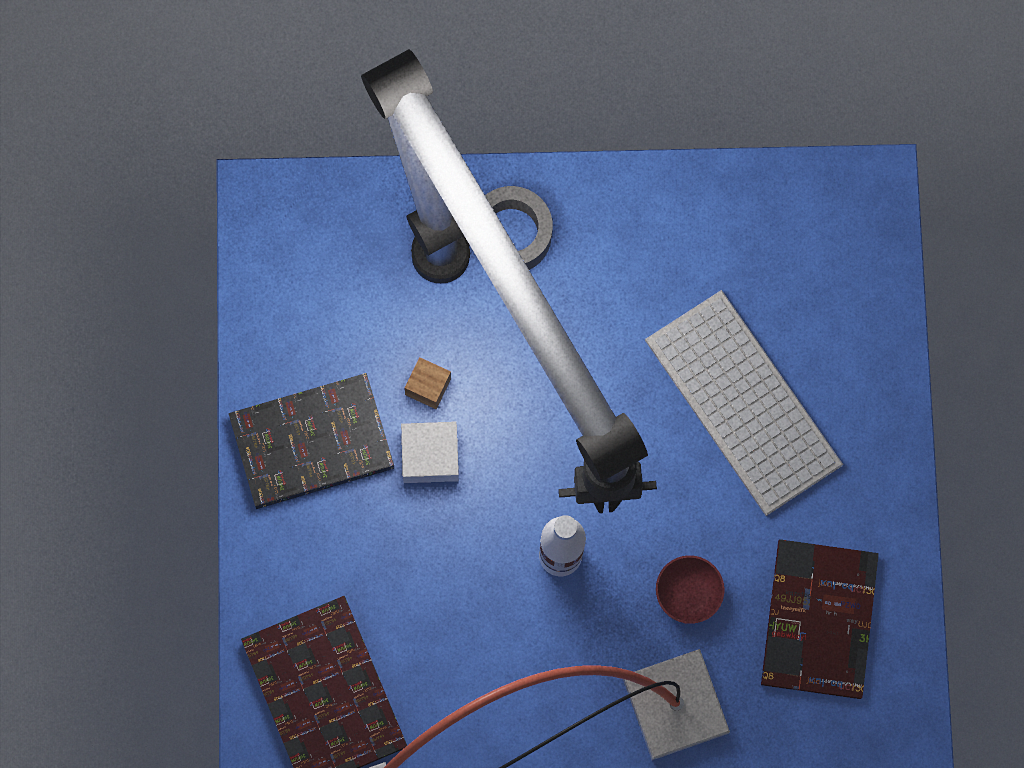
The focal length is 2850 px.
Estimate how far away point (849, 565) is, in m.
3.945
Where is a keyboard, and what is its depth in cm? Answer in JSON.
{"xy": [744, 403], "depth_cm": 399.0}
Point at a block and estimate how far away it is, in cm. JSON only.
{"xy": [427, 383], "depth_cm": 395.9}
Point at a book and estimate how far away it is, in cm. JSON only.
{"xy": [324, 689], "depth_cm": 389.4}
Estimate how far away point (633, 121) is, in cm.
487.3
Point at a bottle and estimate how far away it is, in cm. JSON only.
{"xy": [562, 546], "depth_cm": 378.4}
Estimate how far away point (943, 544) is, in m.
4.719
